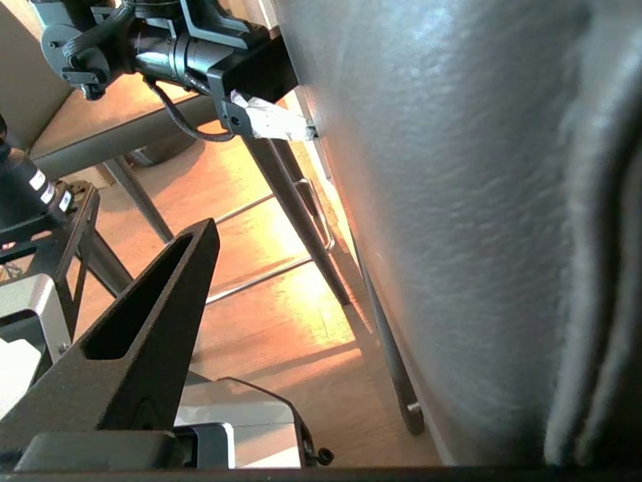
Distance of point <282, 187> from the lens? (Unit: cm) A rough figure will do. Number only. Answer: 81
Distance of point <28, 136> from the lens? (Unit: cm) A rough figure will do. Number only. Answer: 75
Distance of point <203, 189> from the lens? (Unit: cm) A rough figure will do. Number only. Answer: 171
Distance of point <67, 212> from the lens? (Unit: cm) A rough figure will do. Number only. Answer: 57
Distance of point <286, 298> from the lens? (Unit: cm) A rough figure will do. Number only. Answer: 116
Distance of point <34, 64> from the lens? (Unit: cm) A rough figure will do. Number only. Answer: 81
